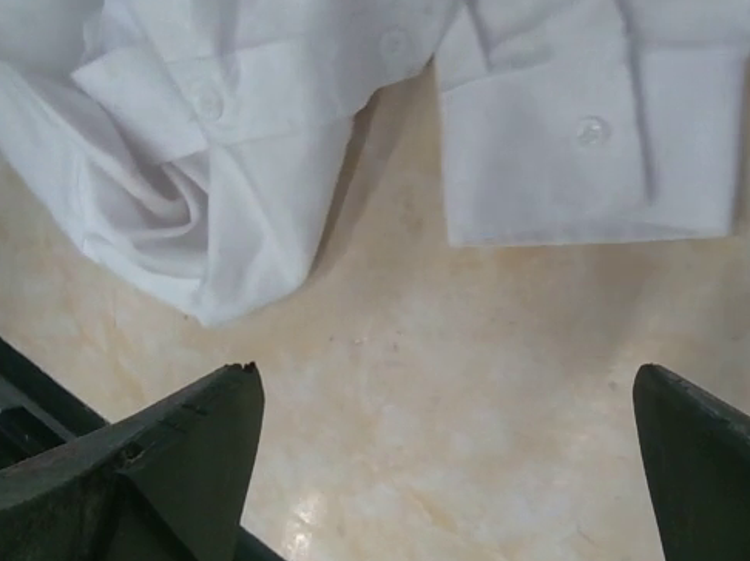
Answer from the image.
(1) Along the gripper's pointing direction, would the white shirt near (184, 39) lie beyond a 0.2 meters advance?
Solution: no
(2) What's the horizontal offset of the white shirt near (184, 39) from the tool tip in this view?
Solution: 0.079 meters left
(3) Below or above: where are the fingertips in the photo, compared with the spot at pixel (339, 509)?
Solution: above
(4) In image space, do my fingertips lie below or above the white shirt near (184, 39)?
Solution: below
